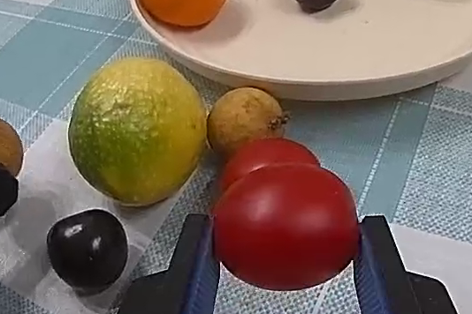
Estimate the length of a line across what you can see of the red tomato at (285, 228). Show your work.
Actual size ≈ 2.9 cm
Endpoints: (282, 163), (289, 290)
Apparent size = sqrt((289 - 282)^2 + (290 - 163)^2) = 127 px
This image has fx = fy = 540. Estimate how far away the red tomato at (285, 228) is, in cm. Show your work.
Distance = focal length * actual size / apparent size = 540 * 2.9 / 127 = 12.3 cm
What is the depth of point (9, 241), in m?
0.189
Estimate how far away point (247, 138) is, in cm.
19.3
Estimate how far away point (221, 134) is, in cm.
19.6
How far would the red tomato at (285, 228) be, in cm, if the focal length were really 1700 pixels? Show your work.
Distance = focal length * actual size / apparent size = 1700 * 2.9 / 127 = 38.8 cm
